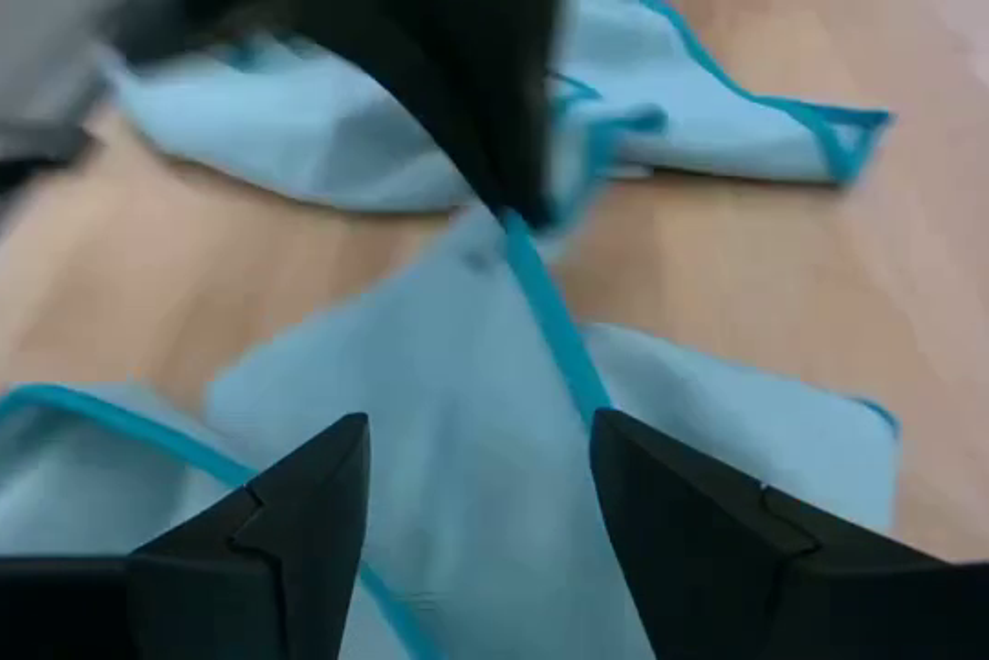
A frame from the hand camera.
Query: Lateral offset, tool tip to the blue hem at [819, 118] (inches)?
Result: Right by 5.4 inches.
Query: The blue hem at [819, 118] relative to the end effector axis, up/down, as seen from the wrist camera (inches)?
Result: Up by 2.1 inches.
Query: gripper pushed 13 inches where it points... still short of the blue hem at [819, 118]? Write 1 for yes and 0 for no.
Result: 0
